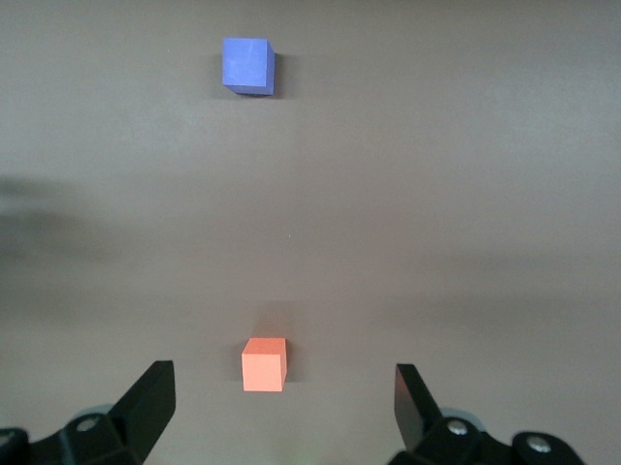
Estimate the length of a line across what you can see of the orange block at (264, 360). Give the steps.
True size ≈ 8.5 cm
Opposite edges: (264, 337), (264, 391)
Size in the image = 391 - 337 = 54 px
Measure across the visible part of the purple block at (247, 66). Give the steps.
True size ≈ 7.3 cm
Opposite edges: (222, 66), (275, 66)
Size in the image = 275 - 222 = 53 px
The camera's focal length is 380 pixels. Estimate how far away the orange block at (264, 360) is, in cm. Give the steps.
Distance from the camera = focal length · true size / size in the image = 380 · 8.5 / 54 = 59.8 cm
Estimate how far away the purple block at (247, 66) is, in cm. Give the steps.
Distance from the camera = focal length · true size / size in the image = 380 · 7.3 / 53 = 52.3 cm
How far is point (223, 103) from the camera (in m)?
0.564
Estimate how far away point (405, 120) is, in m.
0.556
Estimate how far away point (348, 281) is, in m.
0.608
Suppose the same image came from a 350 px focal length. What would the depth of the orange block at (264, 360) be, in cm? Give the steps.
Distance from the camera = focal length · true size / size in the image = 350 · 8.5 / 54 = 55.1 cm
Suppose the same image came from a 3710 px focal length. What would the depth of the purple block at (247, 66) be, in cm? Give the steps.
Distance from the camera = focal length · true size / size in the image = 3710 · 7.3 / 53 = 511.0 cm
